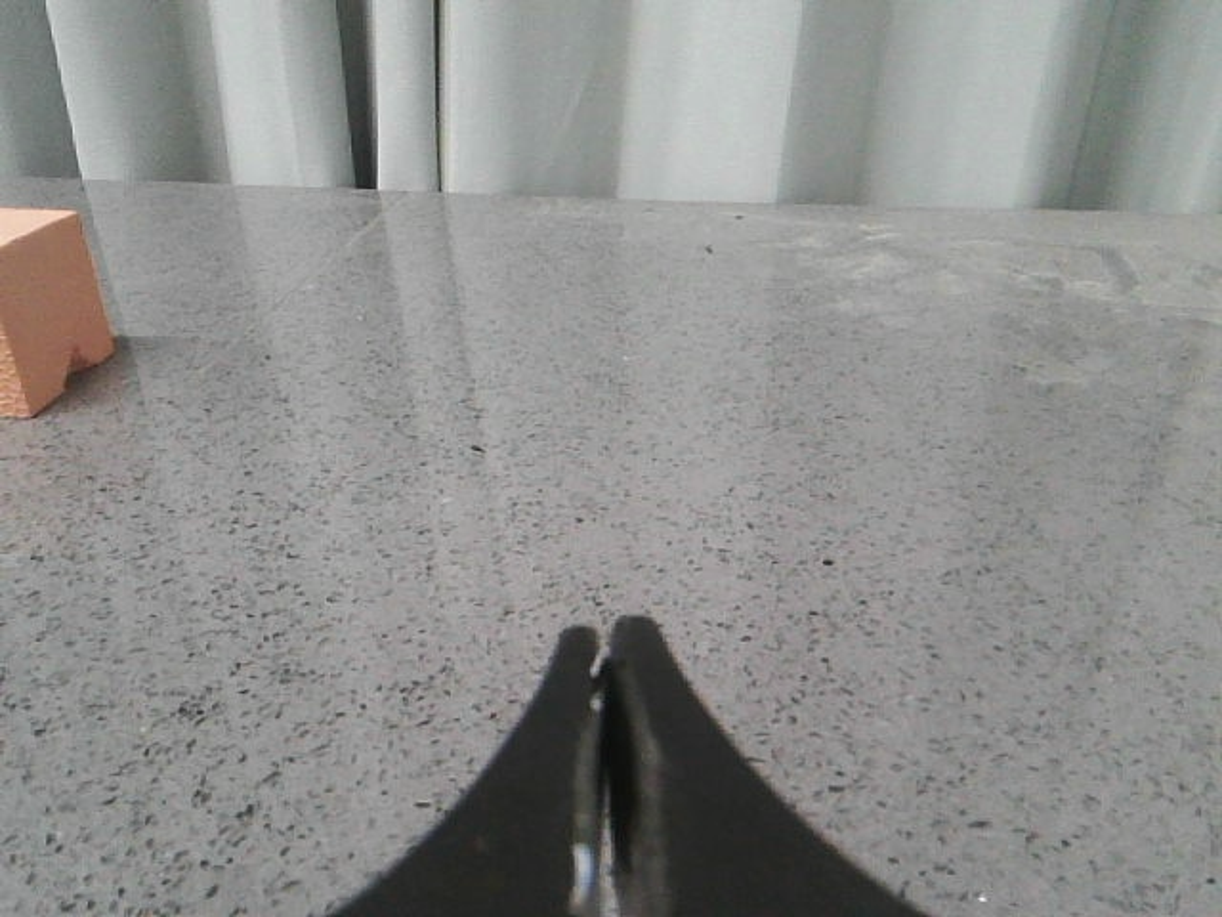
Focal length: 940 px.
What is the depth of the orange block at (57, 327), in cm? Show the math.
True size ≈ 7.0 cm
Endpoints: (57, 211), (57, 398)
Size in pixels = 398 - 211 = 187 px
Distance = focal length * true size / size in pixels = 940 * 7.0 / 187 = 35.2 cm
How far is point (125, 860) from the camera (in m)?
0.183
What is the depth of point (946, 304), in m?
0.464
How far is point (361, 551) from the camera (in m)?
0.273
